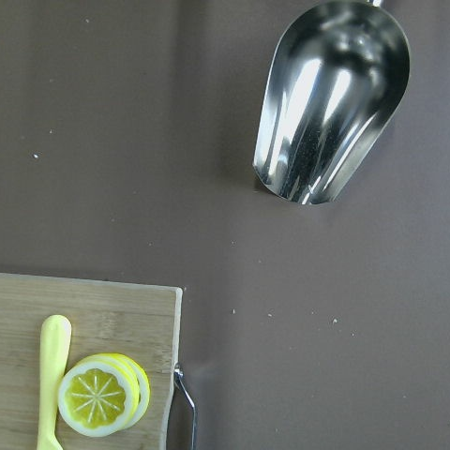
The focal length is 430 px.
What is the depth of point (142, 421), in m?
0.335
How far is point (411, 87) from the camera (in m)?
0.343
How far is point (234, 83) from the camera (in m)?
0.350
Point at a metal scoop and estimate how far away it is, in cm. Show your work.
Pixel: (339, 70)
Opposite edges: (267, 84), (391, 115)
Span in the image = √((391 - 267)² + (115 - 84)²) = 128 px
Actual span ≈ 9.2 cm
Depth = focal length · actual span / span in the image = 430 · 9.2 / 128 = 30.9 cm
